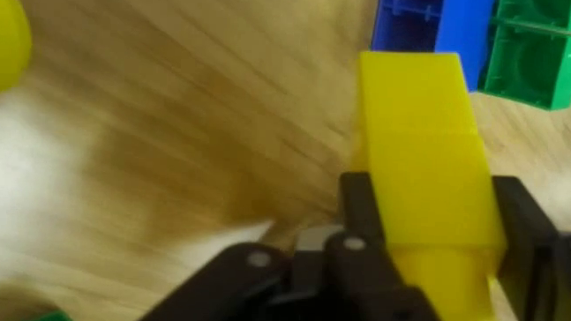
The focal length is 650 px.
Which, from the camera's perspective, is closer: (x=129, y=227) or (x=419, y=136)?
(x=419, y=136)

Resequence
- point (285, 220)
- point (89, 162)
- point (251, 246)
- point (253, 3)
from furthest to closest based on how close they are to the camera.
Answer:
point (285, 220) → point (253, 3) → point (89, 162) → point (251, 246)

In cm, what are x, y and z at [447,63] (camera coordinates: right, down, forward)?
(4.9, -3.0, 19.4)

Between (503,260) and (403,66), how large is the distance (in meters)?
0.07

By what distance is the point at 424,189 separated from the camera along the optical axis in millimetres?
156

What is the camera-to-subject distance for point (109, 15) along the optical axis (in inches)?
7.08

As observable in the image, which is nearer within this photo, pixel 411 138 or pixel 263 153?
pixel 411 138

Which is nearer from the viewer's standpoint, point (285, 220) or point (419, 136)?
point (419, 136)

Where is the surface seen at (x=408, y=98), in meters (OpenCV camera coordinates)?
(0.035, -0.018, 0.182)

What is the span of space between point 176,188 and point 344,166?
0.09 m

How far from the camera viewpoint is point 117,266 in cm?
20.9

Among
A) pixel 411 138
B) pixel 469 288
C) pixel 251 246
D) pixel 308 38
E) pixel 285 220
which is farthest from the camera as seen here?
pixel 285 220

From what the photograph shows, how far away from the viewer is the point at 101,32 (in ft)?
0.59

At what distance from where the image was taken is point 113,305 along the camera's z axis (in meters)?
0.21

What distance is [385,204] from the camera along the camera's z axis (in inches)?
6.06

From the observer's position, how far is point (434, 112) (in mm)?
177

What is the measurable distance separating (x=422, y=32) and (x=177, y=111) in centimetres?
10.5

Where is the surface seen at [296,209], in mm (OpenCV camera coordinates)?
(4, 20, 262)

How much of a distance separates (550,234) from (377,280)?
1.81 inches

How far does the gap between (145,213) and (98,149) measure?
29 millimetres

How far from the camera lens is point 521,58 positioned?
0.26 m

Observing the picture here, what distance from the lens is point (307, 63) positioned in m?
0.24

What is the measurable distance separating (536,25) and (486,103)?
9.5 centimetres
